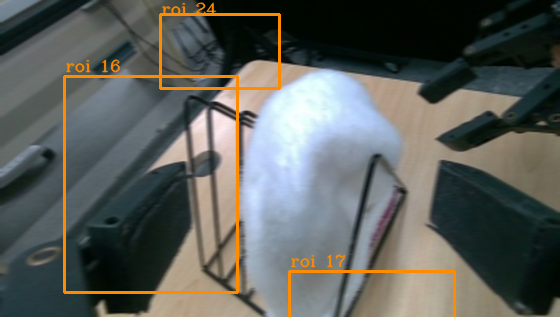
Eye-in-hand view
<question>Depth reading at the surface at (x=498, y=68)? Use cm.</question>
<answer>118.8 cm</answer>
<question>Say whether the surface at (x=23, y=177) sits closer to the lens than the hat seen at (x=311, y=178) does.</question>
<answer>no</answer>
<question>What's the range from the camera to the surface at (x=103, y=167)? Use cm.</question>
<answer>138.3 cm</answer>
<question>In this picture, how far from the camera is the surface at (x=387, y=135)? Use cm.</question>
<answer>16.5 cm</answer>
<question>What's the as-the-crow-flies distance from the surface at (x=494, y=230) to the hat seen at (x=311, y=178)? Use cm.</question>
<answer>7.3 cm</answer>
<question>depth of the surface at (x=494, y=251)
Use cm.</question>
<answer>7.0 cm</answer>
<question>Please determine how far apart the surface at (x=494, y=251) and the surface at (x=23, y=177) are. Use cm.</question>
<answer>198.2 cm</answer>
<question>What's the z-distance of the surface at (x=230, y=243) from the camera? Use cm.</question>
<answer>33.8 cm</answer>
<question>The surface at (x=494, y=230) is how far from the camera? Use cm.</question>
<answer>7.0 cm</answer>
